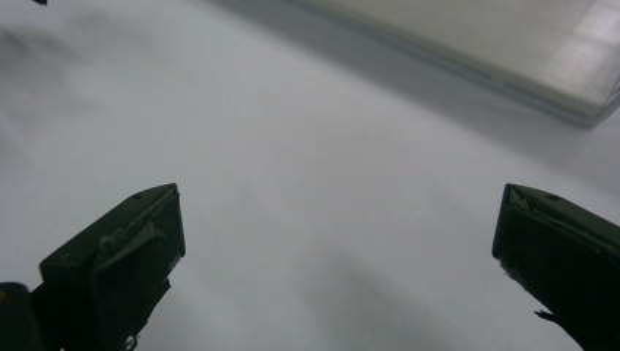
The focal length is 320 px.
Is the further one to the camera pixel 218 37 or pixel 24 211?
pixel 218 37

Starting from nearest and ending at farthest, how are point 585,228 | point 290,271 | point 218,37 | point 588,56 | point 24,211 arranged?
point 585,228 < point 290,271 < point 24,211 < point 588,56 < point 218,37

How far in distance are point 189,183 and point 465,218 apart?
0.14 metres

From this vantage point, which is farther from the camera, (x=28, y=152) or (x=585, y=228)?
(x=28, y=152)

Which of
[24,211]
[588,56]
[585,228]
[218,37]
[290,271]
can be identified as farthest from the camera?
[218,37]

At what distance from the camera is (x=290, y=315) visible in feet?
0.44

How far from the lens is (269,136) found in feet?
0.63

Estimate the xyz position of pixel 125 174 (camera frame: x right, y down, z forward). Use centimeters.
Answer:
(-10.5, -0.1, 18.0)

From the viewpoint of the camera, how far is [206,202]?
167mm

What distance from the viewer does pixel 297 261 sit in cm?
14.8

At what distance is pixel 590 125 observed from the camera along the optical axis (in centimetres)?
18.4

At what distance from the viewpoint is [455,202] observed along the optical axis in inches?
6.31

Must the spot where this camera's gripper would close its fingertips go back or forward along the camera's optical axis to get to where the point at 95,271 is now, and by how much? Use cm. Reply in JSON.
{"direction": "back", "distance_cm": 5.7}

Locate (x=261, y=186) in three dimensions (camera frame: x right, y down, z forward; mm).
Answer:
(-26, 5, 172)

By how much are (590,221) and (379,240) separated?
0.296 ft

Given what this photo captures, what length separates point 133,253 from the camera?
0.213 ft

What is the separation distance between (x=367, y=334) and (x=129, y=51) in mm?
258

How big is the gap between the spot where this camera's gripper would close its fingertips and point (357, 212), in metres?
0.05

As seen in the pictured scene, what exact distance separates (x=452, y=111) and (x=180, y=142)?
16.8 centimetres

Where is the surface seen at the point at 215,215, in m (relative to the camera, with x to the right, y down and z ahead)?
(-0.048, 0.020, 0.163)

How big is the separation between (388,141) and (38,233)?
0.632 ft

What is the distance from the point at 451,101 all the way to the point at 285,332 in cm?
16.5

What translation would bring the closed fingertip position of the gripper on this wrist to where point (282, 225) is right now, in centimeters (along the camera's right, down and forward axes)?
(-2.2, 1.6, 4.5)

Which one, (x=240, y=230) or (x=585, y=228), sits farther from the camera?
(x=240, y=230)

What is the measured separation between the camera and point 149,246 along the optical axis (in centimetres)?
7.1

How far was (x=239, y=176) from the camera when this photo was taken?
0.18m

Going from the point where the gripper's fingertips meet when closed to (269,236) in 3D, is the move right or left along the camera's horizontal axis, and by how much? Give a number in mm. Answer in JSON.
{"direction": "left", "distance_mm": 28}
